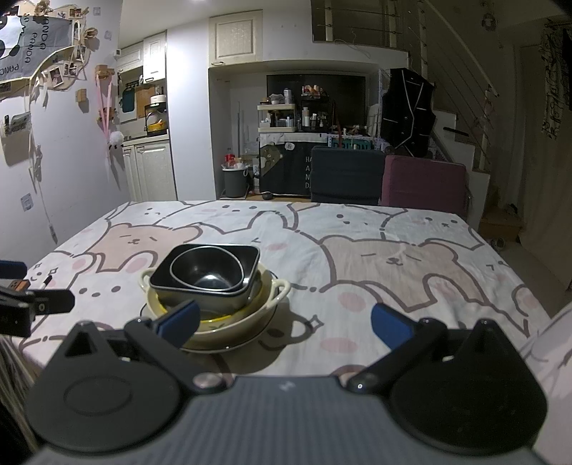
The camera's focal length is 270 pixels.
### What distance separates pixel x=380, y=97 from the camera? Reply in plain English.
Depth: 72.5 in.

### Tell me the distance from the viewpoint to pixel x=129, y=372. Reply in plain English.
Pixel x=129, y=372 sits about 2.0 in away.

### Depth of pixel x=168, y=182 from the viewer? Reply in plain English.
97.2 in from the camera.

